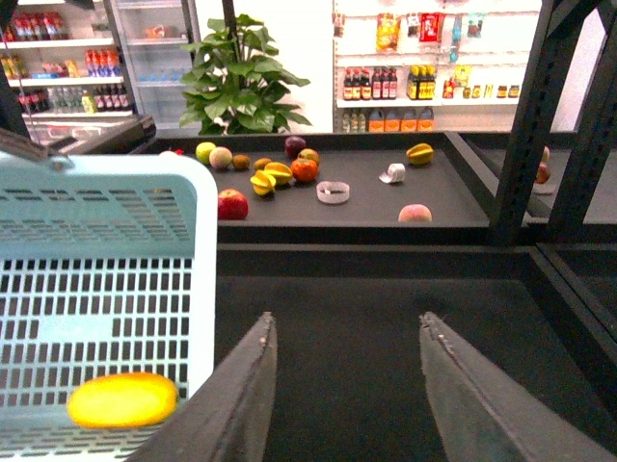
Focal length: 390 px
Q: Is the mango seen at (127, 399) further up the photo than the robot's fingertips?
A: No.
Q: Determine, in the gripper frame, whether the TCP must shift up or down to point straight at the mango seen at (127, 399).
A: Go down.
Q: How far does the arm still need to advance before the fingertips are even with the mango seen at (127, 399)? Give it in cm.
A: Approx. 17.2 cm.
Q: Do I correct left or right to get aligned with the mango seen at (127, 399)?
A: Left, judging by the image.
